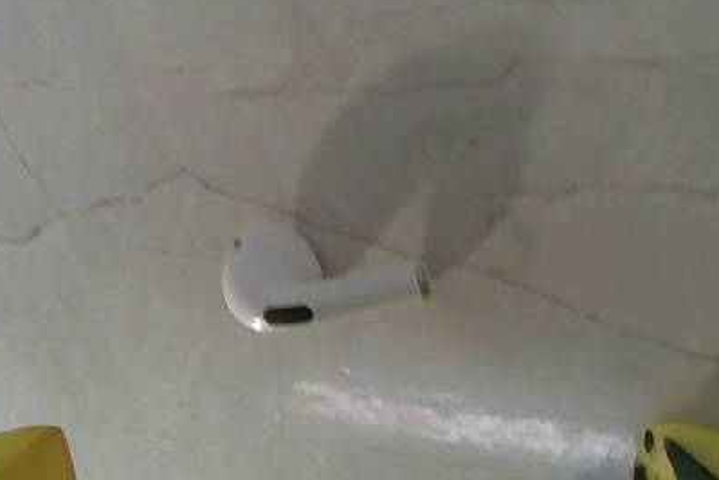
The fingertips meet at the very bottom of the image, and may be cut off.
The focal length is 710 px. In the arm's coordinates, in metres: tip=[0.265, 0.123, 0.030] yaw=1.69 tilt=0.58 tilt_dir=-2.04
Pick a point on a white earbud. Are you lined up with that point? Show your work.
White earbud: pixel (312, 286)
Where the gripper would land: (414, 403)
Offset right in the image ≈ -0.012 m
Offset up in the image ≈ 0.020 m
Image right, in the arm's axes = (cos(yaw), sin(yaw)) = (cos(1.69), sin(1.69)) = (-0.119, 0.993)
Image up, in the arm's axes = (-sin(yaw), cos(yaw)) = (-0.993, -0.119)
Move = offset right × image right + offset up × image up = -0.012 × (-0.119, 0.993) + 0.020 × (-0.993, -0.119) = (-0.018, -0.014) m
Goal = tip + move = (0.265, 0.123) + (-0.018, -0.014) = (0.247, 0.109) m
Length of the move = √((-0.018)² + (-0.014)²) = 0.023 m
Lined up (within 0.02 m)? 0.023 ≥ 0.02, so no
